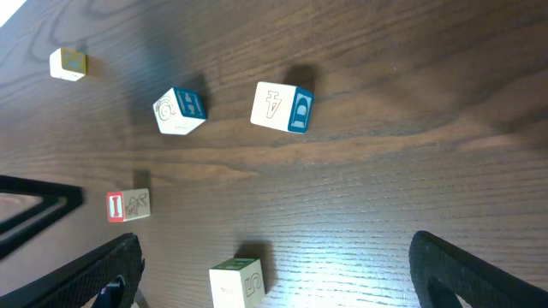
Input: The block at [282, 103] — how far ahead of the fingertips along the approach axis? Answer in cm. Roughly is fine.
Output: About 11 centimetres.
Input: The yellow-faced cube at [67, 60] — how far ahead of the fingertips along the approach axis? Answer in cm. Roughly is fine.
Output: About 30 centimetres.
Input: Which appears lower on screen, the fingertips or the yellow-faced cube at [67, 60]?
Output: The fingertips.
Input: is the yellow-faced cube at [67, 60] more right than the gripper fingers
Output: Nope.
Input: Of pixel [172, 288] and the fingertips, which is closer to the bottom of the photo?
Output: Pixel [172, 288].
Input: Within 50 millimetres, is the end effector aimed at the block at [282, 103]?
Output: Yep.
